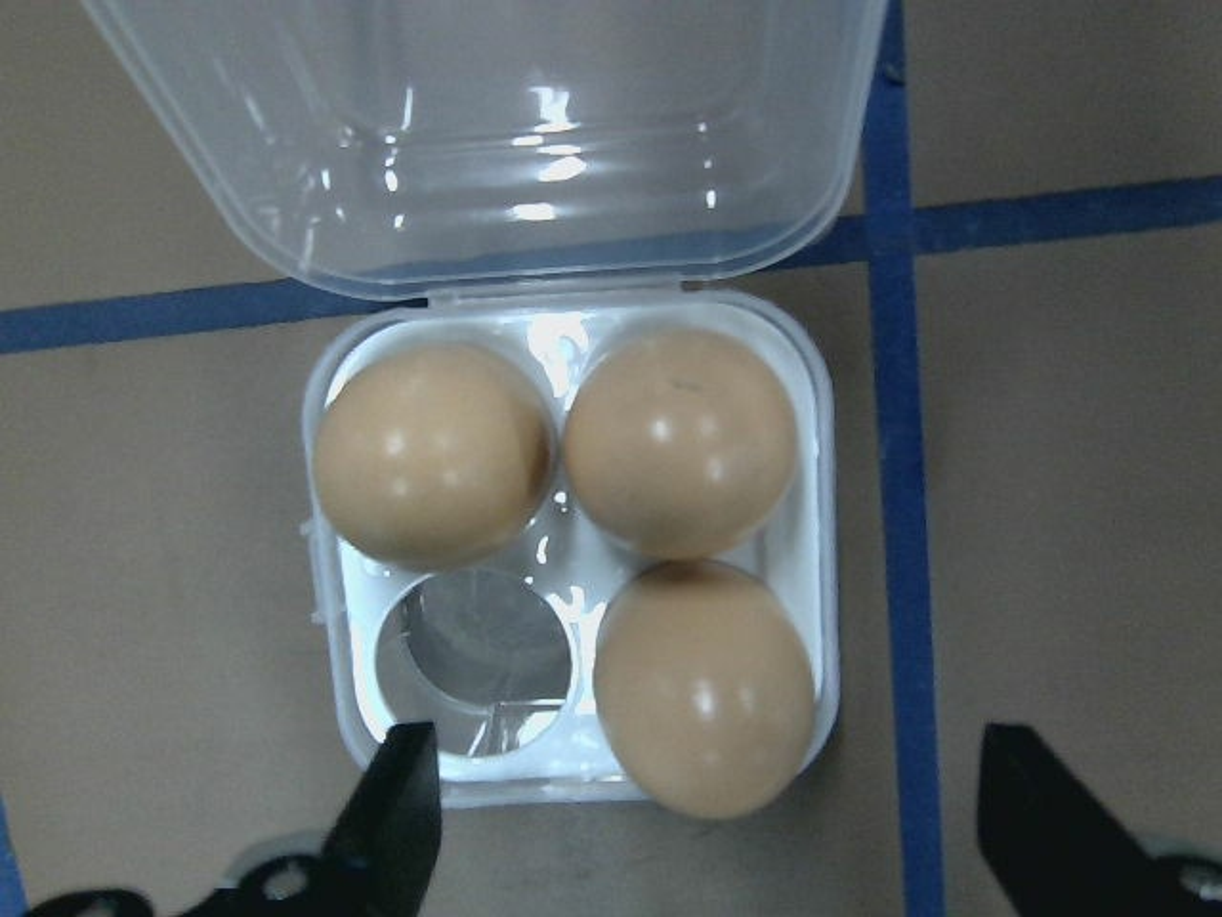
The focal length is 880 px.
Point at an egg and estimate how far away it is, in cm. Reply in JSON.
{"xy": [701, 667], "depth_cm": 15.4}
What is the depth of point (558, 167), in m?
0.20
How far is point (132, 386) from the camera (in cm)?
20.8
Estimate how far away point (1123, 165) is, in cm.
19.1
